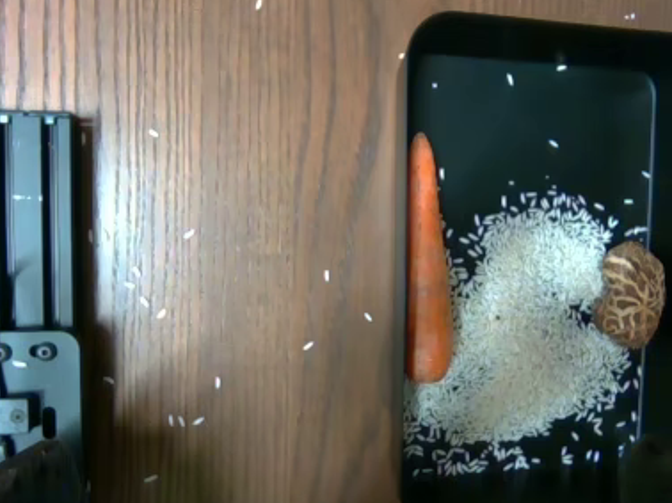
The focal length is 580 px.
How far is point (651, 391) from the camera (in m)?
0.367
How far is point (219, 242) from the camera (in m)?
0.311
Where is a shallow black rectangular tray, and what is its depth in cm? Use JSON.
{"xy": [624, 105], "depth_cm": 35.1}
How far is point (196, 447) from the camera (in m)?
0.317
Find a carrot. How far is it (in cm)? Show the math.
Position in the image: (431, 313)
Opposite edges: (429, 381), (431, 148)
Span in pixels = √((431 − 429)² + (381 − 148)²) = 233 px
Actual span ≈ 12.7 cm
Depth = focal length × actual span ÷ span in pixels = 580 × 12.7 ÷ 233 = 31.6 cm
